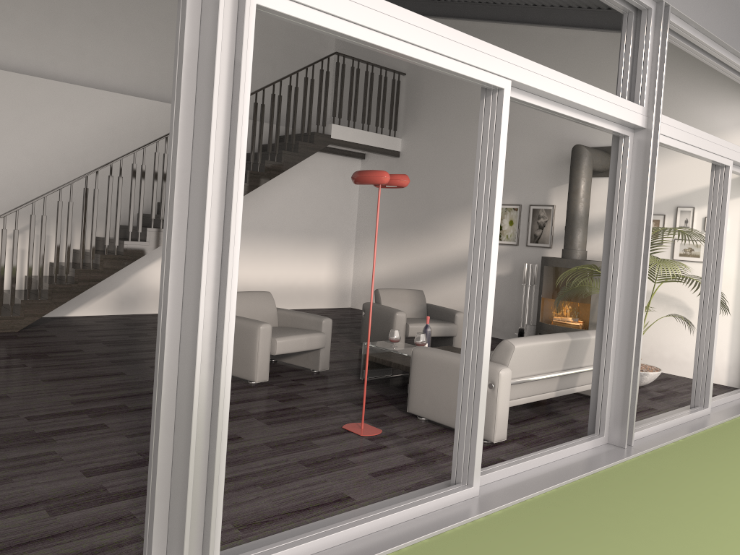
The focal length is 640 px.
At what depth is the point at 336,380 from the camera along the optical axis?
588 centimetres

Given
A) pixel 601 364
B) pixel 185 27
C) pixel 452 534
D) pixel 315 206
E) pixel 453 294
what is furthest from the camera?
pixel 315 206

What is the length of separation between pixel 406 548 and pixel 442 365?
6.25 feet

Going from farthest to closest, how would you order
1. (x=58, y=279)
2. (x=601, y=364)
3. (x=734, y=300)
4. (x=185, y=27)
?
(x=58, y=279) → (x=734, y=300) → (x=601, y=364) → (x=185, y=27)

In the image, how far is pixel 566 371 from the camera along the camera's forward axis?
4921mm

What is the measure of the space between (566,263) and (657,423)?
2.95 metres

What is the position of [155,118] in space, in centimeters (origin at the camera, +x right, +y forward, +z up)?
(-300, 897, 188)

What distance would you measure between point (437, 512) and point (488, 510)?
0.27 metres

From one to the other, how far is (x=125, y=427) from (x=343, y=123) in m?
8.65

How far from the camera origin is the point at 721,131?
7.07 metres

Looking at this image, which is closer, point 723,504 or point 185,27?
point 185,27

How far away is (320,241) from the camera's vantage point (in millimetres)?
11067

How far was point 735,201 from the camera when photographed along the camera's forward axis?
22.8 ft

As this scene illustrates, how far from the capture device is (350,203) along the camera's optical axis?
452 inches

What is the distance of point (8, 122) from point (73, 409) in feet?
15.9

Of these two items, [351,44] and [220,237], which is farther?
[351,44]

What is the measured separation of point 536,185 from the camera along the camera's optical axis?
8808 mm

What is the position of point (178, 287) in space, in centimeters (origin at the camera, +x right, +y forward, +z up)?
(-68, 226, -12)

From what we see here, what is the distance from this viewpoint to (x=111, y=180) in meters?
7.66

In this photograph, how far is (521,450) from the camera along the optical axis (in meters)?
4.27

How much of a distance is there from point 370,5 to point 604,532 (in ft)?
8.82

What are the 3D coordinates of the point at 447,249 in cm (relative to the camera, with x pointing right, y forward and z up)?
(121, 996, 5)

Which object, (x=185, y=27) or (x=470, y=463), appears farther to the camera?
(x=470, y=463)
